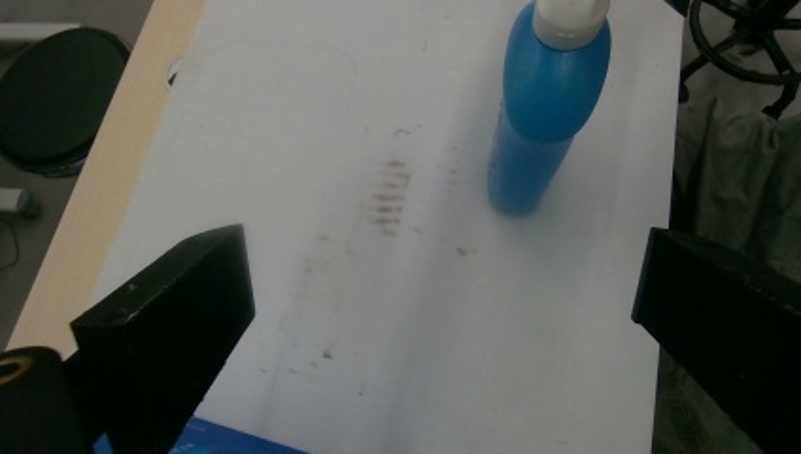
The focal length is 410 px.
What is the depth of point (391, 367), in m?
0.339
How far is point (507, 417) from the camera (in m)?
0.318
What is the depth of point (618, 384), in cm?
31.3
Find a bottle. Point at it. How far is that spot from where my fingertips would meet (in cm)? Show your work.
Where the fingertips would meet: at (435, 254), depth ≈ 11.4 cm
Bottle: at (560, 36), depth ≈ 19.0 cm
Forward = object depth - fingertip depth = 19.0 - 11.4 = 7.6 cm
Right of the fingertips ≈ 6.5 cm
Down from the fingertips ≈ -9.6 cm
Straight-line distance = √(forward² + right² + down²) = √(7.6² + 6.5² + (-9.6)²) = 13.9 cm
